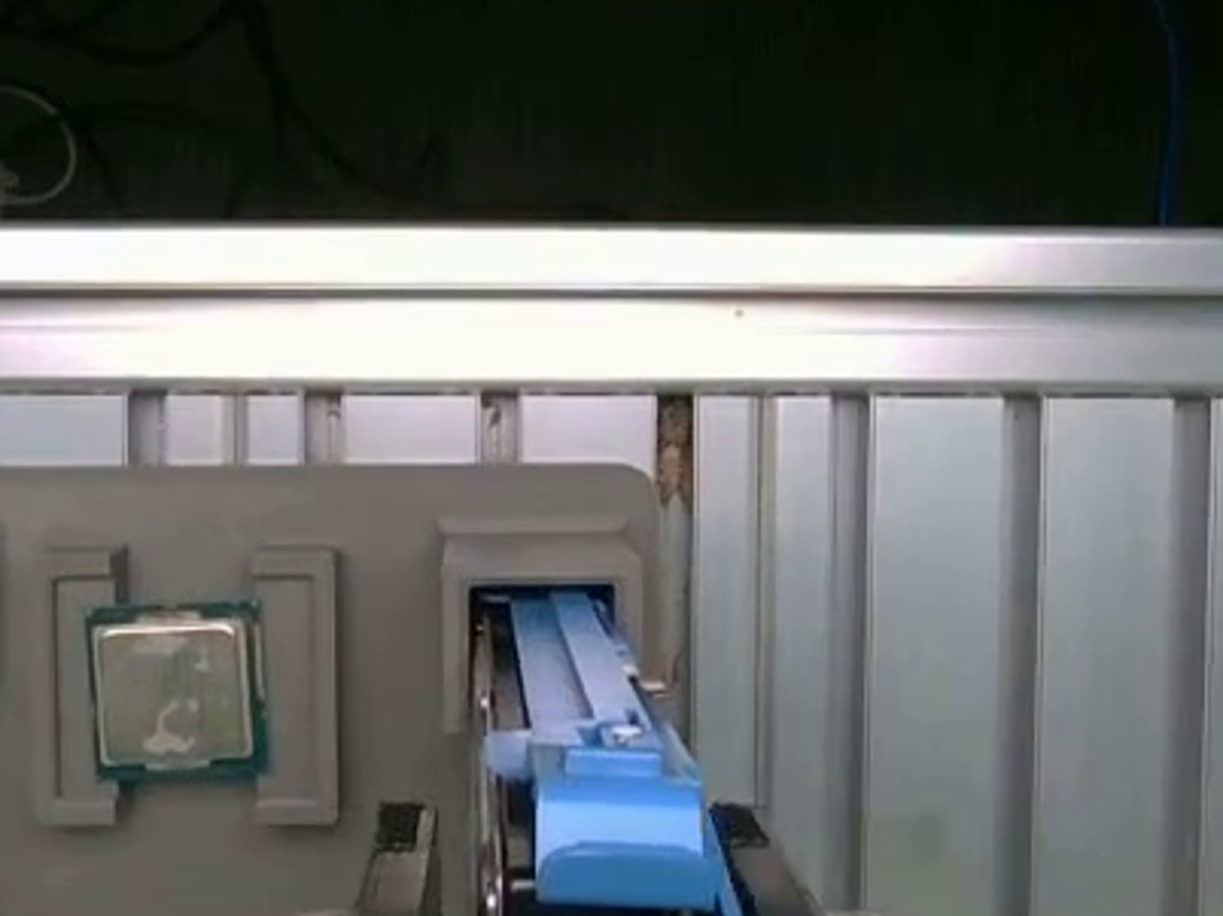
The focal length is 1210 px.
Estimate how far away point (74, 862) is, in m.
0.267
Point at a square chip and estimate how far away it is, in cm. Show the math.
Location: (177, 667)
Endpoints: (172, 607), (180, 777)
Span in pixels = √((180 − 172)² + (777 − 607)²) = 170 px
True span ≈ 3.7 cm
Distance = focal length × true span ÷ span in pixels = 1210 × 3.7 ÷ 170 = 26.3 cm
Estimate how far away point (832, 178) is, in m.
1.095
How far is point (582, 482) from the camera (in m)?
0.267
